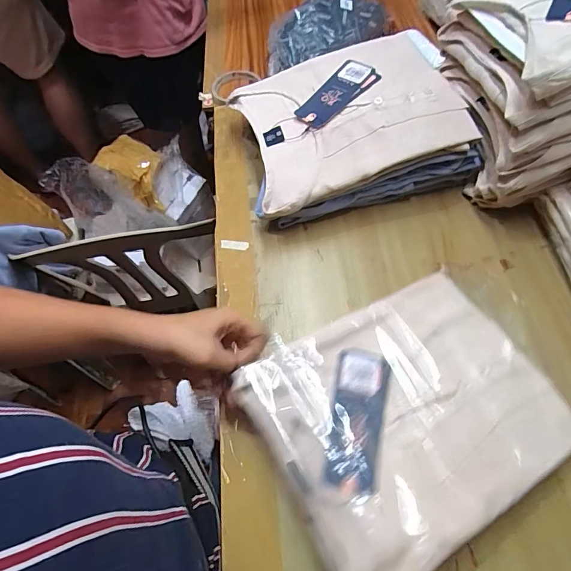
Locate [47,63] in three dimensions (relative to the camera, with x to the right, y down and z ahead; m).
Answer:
(-0.739, -0.689, 1.213)

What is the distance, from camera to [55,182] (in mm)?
775

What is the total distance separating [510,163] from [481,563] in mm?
389

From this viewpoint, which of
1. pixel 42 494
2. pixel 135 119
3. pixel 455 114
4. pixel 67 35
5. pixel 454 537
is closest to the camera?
pixel 42 494

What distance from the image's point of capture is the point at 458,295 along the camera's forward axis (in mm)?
434

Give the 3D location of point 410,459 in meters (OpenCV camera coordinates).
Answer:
(0.106, 0.148, 0.332)

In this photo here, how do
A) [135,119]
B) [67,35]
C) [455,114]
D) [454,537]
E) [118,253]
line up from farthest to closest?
[135,119] → [67,35] → [118,253] → [455,114] → [454,537]

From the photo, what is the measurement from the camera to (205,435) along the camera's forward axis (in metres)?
0.467

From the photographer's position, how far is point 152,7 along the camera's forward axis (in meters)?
0.780

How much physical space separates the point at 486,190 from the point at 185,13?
766 millimetres

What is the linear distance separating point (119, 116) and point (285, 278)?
5.939ft

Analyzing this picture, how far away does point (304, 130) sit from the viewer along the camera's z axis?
482 millimetres

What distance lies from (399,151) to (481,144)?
123 mm

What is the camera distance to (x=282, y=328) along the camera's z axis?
0.439 meters

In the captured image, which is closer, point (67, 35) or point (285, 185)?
point (285, 185)

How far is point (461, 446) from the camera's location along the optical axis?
342 mm

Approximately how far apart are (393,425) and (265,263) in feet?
0.765

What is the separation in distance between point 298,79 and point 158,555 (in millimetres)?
527

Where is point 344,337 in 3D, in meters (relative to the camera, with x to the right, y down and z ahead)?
(0.058, 0.051, 0.383)

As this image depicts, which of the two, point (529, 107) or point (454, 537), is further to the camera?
point (529, 107)

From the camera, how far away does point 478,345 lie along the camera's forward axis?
1.301 ft

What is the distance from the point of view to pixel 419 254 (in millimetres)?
476

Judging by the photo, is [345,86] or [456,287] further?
[345,86]
